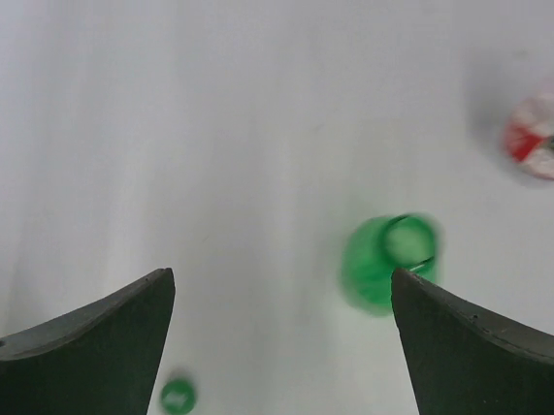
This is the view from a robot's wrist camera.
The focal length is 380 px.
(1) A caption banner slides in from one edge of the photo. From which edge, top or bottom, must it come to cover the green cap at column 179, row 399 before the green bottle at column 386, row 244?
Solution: bottom
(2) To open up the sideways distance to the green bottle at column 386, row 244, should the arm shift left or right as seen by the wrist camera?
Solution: left
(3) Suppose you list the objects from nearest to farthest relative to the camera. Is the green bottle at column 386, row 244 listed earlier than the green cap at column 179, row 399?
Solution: yes
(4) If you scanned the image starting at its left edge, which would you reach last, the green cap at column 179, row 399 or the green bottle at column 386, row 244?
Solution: the green bottle
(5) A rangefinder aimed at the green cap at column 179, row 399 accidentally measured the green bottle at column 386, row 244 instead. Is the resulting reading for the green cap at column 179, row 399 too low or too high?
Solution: too low
